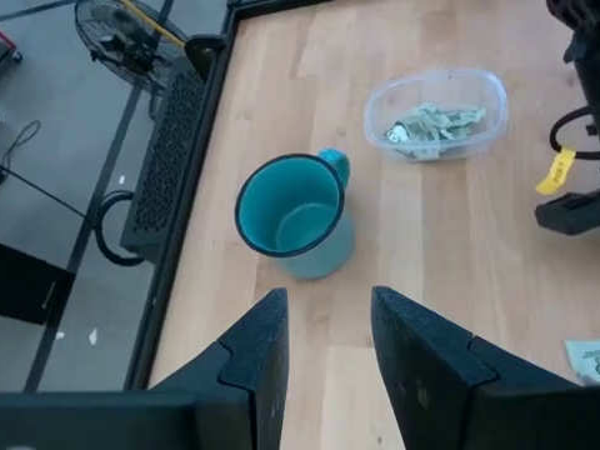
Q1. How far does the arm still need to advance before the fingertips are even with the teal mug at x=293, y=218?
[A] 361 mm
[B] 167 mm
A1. [A]

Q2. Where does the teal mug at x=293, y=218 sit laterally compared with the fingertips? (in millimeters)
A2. Left 8 mm

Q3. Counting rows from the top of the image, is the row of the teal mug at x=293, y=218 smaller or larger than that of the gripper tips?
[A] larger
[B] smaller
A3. [B]

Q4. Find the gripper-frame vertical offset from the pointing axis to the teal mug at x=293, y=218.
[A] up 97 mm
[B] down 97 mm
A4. [B]

